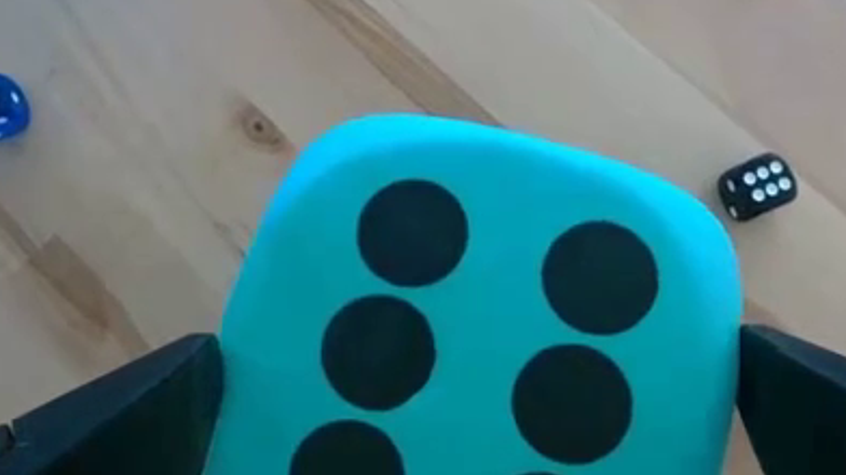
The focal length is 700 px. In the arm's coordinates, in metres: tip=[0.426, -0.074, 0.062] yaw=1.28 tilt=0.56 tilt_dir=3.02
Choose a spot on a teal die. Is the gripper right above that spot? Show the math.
Teal die: at (247, 409)
Spot straight below the gripper: (494, 371)
Error right in the image ≈ -0.039 m
Error up in the image ≈ -0.005 m
Image right, in the arm's axes = (cos(yaw), sin(yaw)) = (cos(1.28), sin(1.28)) = (0.287, 0.958)
Image up, in the arm's axes = (-sin(yaw), cos(yaw)) = (-0.958, 0.287)
Move = error right * image right + error up * image up = -0.039 * (0.287, 0.958) + (-0.005) * (-0.958, 0.287) = (-0.006, -0.039) m
Target = tip + move = (0.426, -0.074) + (-0.006, -0.039) = (0.420, -0.113) m
Length of the move = sqrt((-0.006)^2 + (-0.039)^2) = 0.039 m
Lined up (within 0.02 m)? 0.039 >= 0.02, so no
